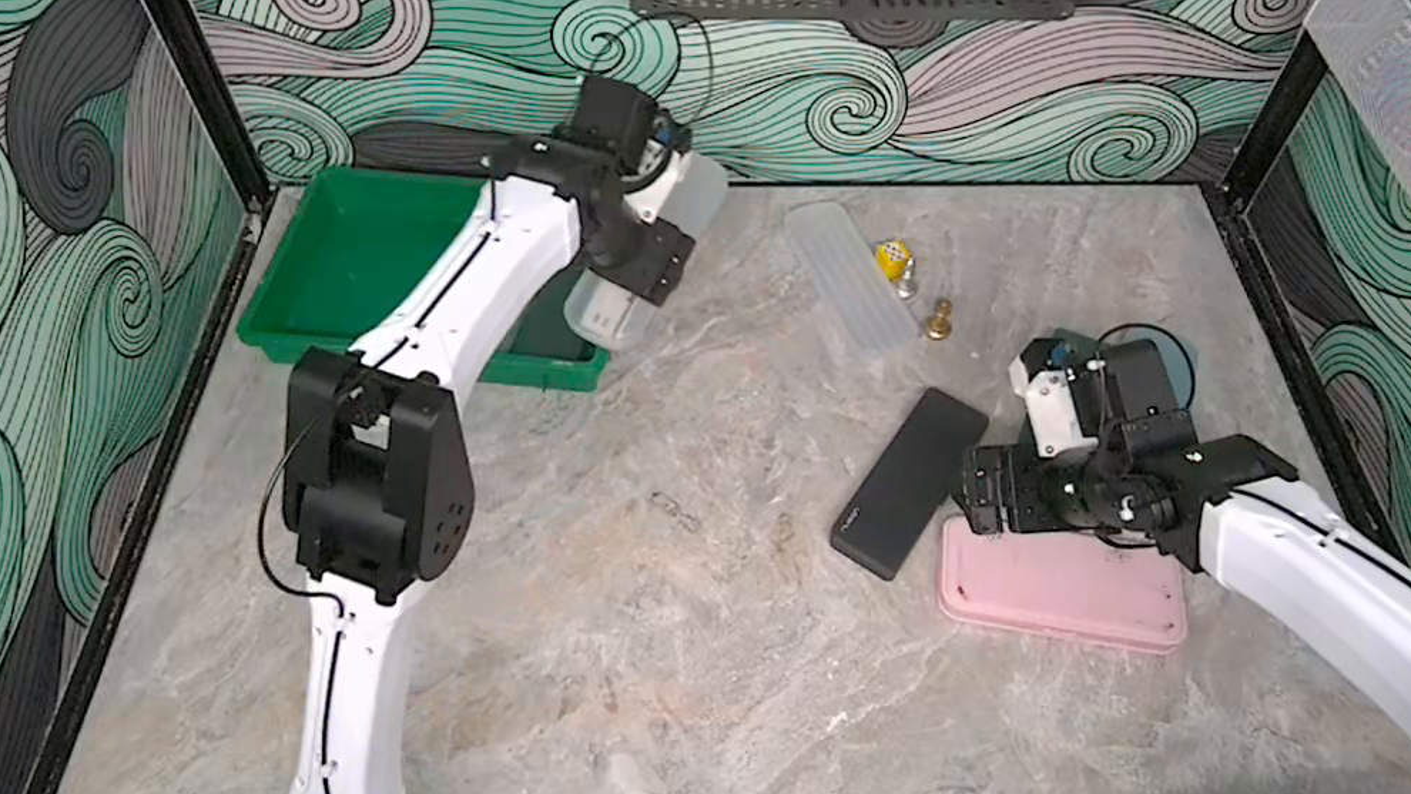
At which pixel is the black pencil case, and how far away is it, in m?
(881, 528), 0.926 m
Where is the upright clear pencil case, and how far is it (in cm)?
(847, 272), 113.6 cm
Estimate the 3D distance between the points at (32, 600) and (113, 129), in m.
0.430
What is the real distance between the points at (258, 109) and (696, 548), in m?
0.711
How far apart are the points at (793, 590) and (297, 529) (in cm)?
47.0
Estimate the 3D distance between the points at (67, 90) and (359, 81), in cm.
30.6
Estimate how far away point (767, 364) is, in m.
1.072
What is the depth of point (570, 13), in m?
1.102
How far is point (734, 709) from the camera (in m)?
0.852
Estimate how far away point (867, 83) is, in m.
1.177
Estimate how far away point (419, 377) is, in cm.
56.9
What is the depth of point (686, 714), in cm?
85.0
